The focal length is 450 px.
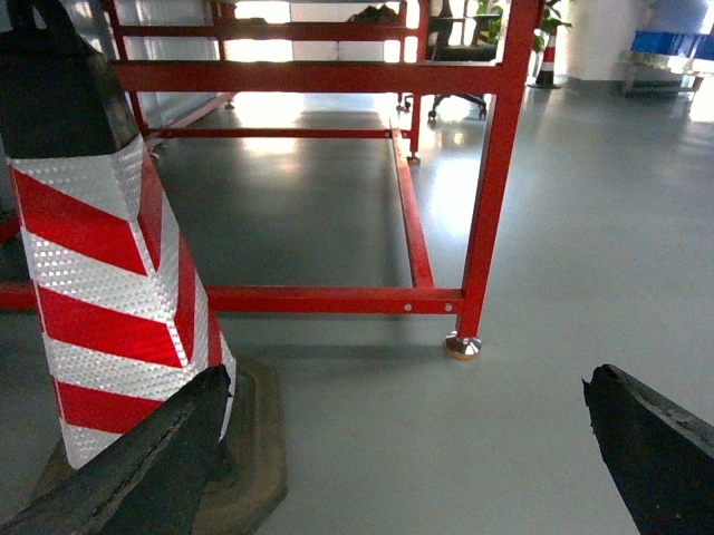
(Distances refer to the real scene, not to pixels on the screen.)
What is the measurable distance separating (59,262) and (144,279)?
3.40 inches

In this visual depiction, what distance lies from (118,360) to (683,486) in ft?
1.94

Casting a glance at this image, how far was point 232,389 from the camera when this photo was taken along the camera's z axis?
769 millimetres

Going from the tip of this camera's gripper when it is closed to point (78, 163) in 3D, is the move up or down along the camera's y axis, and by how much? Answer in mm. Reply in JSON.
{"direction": "up", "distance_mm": 138}

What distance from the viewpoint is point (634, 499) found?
0.283 feet

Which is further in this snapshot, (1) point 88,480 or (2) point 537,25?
(2) point 537,25

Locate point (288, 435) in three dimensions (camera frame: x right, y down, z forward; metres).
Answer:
(-0.132, 0.273, 0.766)

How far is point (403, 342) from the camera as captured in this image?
98.0cm

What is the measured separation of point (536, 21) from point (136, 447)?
699 mm

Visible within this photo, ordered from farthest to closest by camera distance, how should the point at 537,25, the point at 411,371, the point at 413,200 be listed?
the point at 413,200, the point at 411,371, the point at 537,25

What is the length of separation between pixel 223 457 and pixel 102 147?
1.474 feet

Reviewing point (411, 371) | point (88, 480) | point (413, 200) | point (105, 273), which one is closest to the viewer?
point (88, 480)

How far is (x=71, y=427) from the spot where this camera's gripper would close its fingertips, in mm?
634

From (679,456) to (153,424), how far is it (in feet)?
0.29

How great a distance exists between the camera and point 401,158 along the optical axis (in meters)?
1.78

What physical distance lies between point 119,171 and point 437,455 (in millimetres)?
616

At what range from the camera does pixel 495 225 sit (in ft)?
2.59

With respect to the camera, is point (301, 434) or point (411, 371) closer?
point (301, 434)

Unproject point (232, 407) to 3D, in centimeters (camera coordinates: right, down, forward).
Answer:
(-22.7, 22.4, 76.1)

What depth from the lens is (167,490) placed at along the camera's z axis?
0.07m

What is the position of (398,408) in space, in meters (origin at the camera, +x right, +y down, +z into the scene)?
(0.061, 0.243, 0.819)

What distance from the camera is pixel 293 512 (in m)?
0.65

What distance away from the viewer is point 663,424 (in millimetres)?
80

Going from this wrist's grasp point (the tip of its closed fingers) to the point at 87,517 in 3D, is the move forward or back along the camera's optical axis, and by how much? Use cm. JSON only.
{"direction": "back", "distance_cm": 4.3}

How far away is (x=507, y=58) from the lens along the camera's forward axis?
2.057 feet

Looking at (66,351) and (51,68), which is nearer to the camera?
(51,68)

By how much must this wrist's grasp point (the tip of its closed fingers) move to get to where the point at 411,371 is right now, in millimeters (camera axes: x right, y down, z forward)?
(83, 170, 803)
